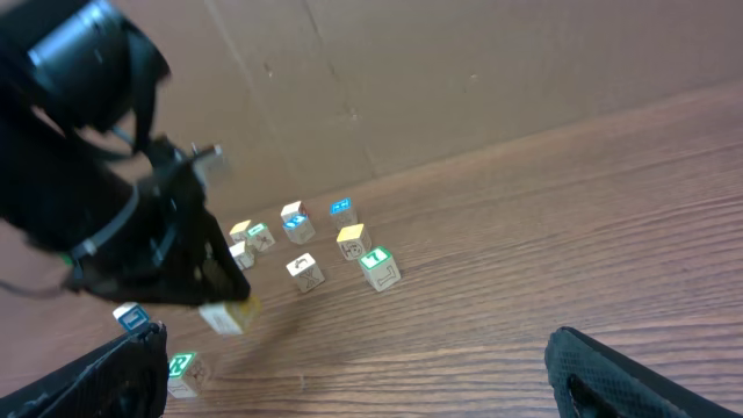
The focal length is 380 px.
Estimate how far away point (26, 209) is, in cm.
19.6
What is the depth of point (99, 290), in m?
0.246
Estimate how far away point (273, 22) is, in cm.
54.7
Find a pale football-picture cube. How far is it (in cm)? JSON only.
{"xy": [354, 239], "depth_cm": 44.2}
